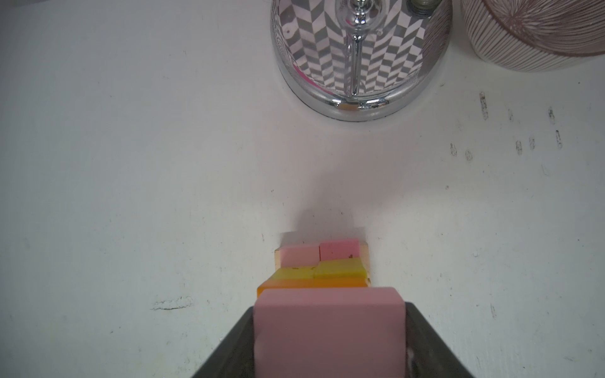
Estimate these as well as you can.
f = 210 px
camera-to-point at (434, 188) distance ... 178 millimetres
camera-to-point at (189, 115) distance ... 195 millimetres
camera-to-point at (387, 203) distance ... 180 millimetres
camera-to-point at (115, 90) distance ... 201 millimetres
